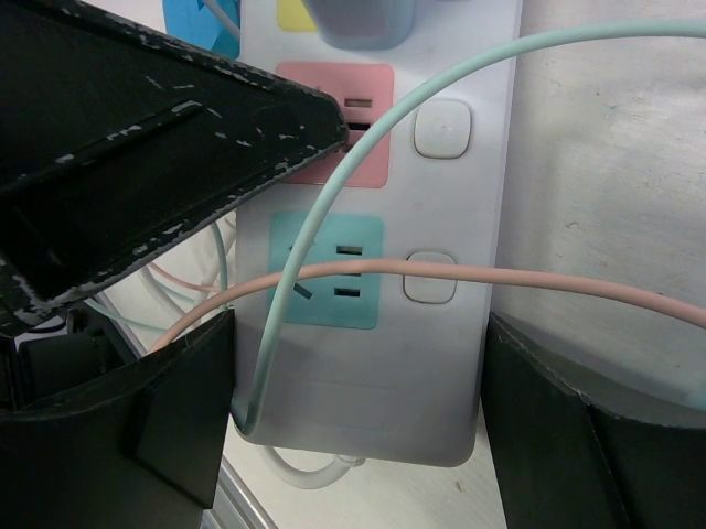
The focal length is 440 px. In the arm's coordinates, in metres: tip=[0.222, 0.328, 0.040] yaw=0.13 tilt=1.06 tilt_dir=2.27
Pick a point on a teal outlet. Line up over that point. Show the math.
Teal outlet: pixel (337, 300)
Spot straight below the gripper: (357, 323)
Offset right in the image ≈ 0.009 m (as if seen from straight overhead; perspective puts the point's pixel left of the landing spot)
Offset up in the image ≈ 0.010 m
Image right, in the arm's axes = (cos(yaw), sin(yaw)) = (cos(0.13), sin(0.13)) = (0.992, 0.130)
Image up, in the arm's axes = (-sin(yaw), cos(yaw)) = (-0.130, 0.992)
Move = offset right · image right + offset up · image up = 0.009 · (0.992, 0.130) + 0.010 · (-0.130, 0.992) = (0.008, 0.011) m
Target = tip + move = (0.222, 0.328) + (0.008, 0.011) = (0.230, 0.339) m
Distance to move = √(0.008² + 0.011²) = 0.014 m
Lined up to begin with (within 0.02 m)? 0.014 < 0.02, so yes
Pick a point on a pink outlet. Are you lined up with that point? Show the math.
Pink outlet: pixel (361, 88)
Spot straight below the gripper: (357, 323)
Offset right in the image ≈ 0.020 m
Offset up in the image ≈ 0.069 m
Image right, in the arm's axes = (cos(yaw), sin(yaw)) = (cos(0.13), sin(0.13)) = (0.992, 0.130)
Image up, in the arm's axes = (-sin(yaw), cos(yaw)) = (-0.130, 0.992)
Move = offset right · image right + offset up · image up = 0.020 · (0.992, 0.130) + 0.069 · (-0.130, 0.992) = (0.011, 0.071) m
Target = tip + move = (0.222, 0.328) + (0.011, 0.071) = (0.233, 0.399) m
Distance to move = √(0.011² + 0.071²) = 0.072 m
Lined up (within 0.02 m)? 0.072 ≥ 0.02, so no
